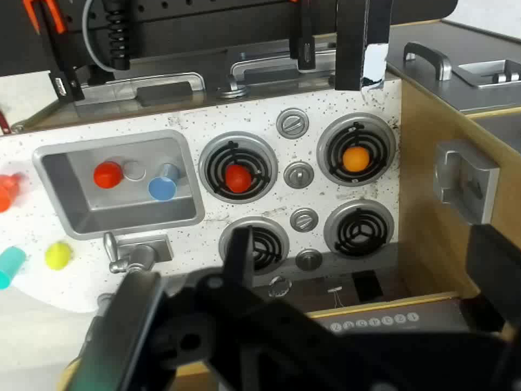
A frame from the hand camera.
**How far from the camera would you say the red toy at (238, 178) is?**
The red toy at (238, 178) appears at a camera distance of 65.2 cm.

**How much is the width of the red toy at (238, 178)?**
For the red toy at (238, 178), the width is 4.7 cm.

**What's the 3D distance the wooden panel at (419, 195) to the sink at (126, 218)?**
Between the wooden panel at (419, 195) and the sink at (126, 218), the distance is 52.5 cm.

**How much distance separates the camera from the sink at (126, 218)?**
From the lens, the sink at (126, 218) is about 74.5 cm away.

